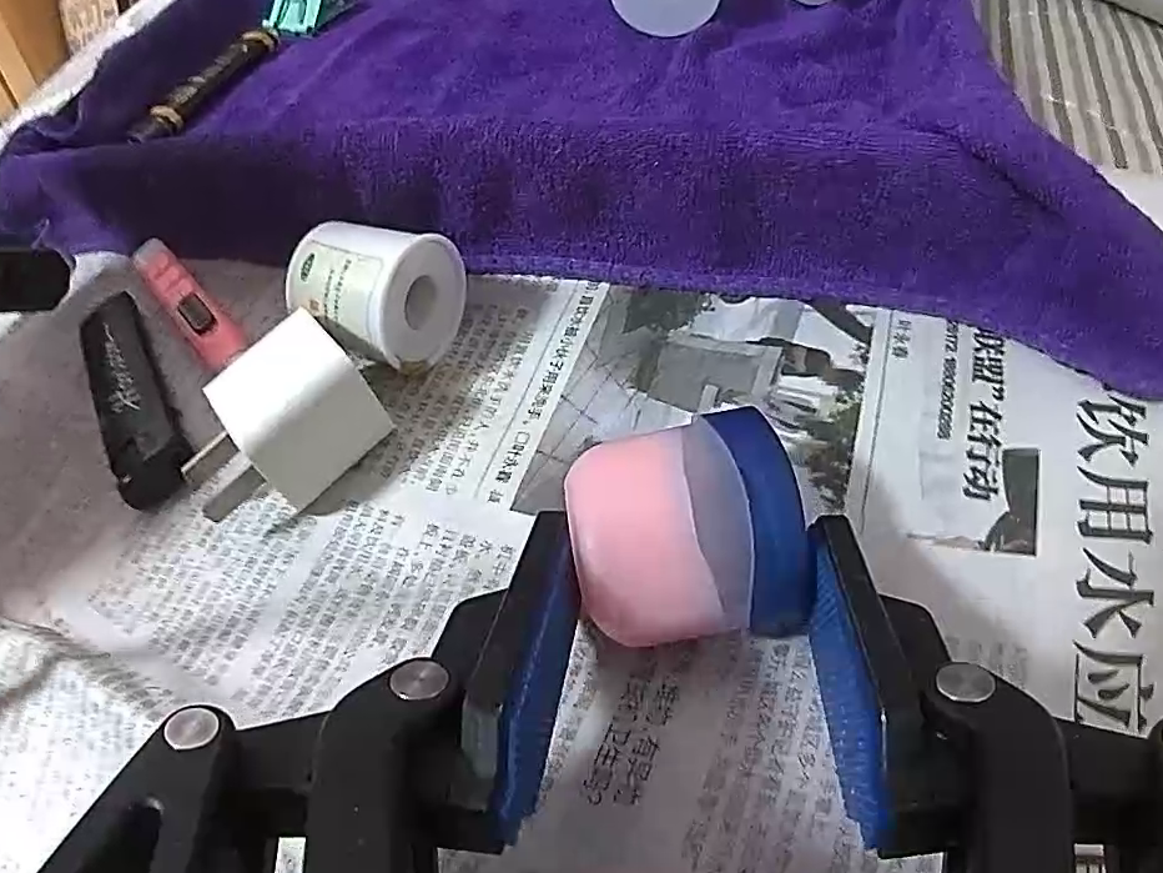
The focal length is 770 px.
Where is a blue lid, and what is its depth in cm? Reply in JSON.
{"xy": [785, 570], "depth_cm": 10.7}
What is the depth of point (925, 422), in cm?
14.3
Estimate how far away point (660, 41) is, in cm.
23.7
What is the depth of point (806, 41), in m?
0.225
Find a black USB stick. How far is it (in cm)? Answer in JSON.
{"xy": [147, 446], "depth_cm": 14.0}
